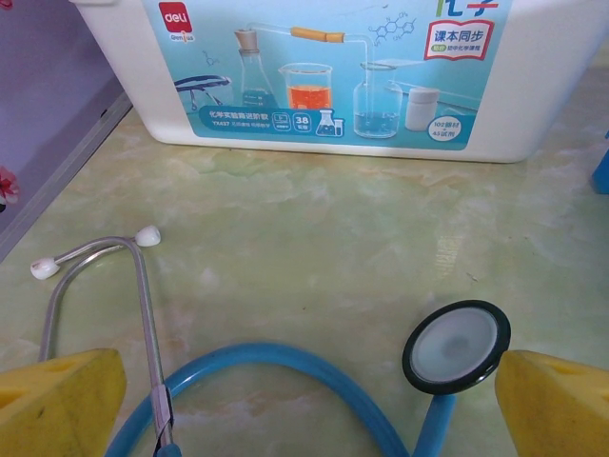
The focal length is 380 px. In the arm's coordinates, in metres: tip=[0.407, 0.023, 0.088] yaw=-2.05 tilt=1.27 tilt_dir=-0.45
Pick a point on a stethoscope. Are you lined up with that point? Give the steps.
Stethoscope: at (453, 349)
Where the gripper would land if lowered straight down: (321, 429)
Offset right in the image ≈ 0.053 m
Offset up in the image ≈ 0.023 m
Image right, in the arm's axes = (cos(yaw), sin(yaw)) = (cos(-2.05), sin(-2.05)) = (-0.461, -0.887)
Image up, in the arm's axes = (-sin(yaw), cos(yaw)) = (0.887, -0.461)
Move = offset right × image right + offset up × image up = 0.053 × (-0.461, -0.887) + 0.023 × (0.887, -0.461) = (-0.004, -0.058) m
New position = tip + move = (0.407, 0.023) + (-0.004, -0.058) = (0.403, -0.035) m
Distance to move = √((-0.004)² + (-0.058)²) = 0.058 m
Lined up (within 0.02 m)? 0.058 ≥ 0.02, so no
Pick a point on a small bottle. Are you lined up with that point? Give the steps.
Small bottle: at (422, 107)
Where the gripper would land if lowered straight down: (321, 429)
Offset right in the image ≈ 0.062 m
Offset up in the image ≈ 0.156 m
Image right, in the arm's axes = (cos(yaw), sin(yaw)) = (cos(-2.05), sin(-2.05)) = (-0.461, -0.887)
Image up, in the arm's axes = (-sin(yaw), cos(yaw)) = (0.887, -0.461)
Move = offset right × image right + offset up × image up = 0.062 × (-0.461, -0.887) + 0.156 × (0.887, -0.461) = (0.110, -0.127) m
New position = tip + move = (0.407, 0.023) + (0.110, -0.127) = (0.517, -0.104) m
Distance to move = √(0.110² + (-0.127)²) = 0.168 m
Lined up (within 0.02 m)? 0.168 ≥ 0.02, so no
